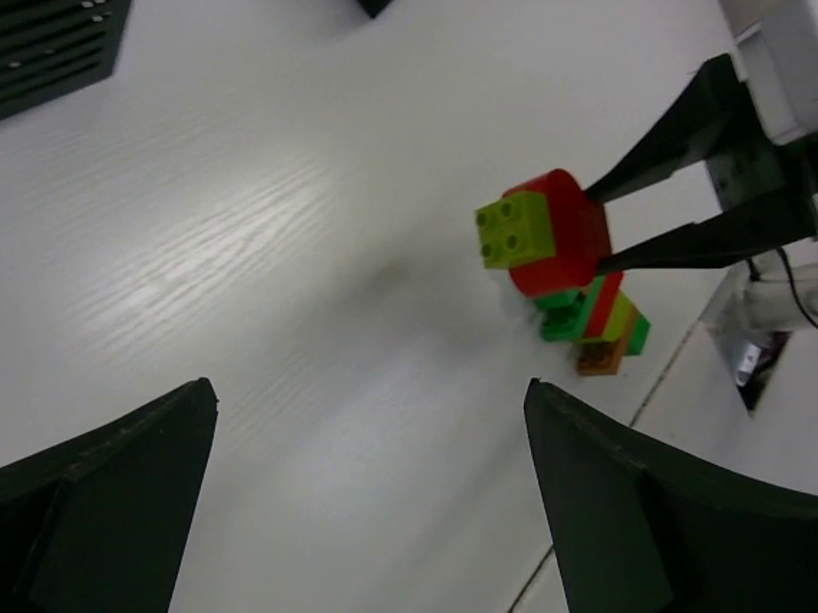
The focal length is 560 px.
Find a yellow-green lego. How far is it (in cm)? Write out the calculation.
Location: (513, 226)
Opposite edges: (479, 236), (550, 224)
Size in the image = √((550 − 479)² + (236 − 224)²) = 72 px
Real size ≈ 3.5 cm
Distance from the camera = focal length × real size ÷ size in the image = 560 × 3.5 ÷ 72 = 27.2 cm
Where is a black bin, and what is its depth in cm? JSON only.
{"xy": [12, 45], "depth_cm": 20.6}
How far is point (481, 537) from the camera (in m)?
0.376
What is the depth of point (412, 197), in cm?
37.8
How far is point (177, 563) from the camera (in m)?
0.126
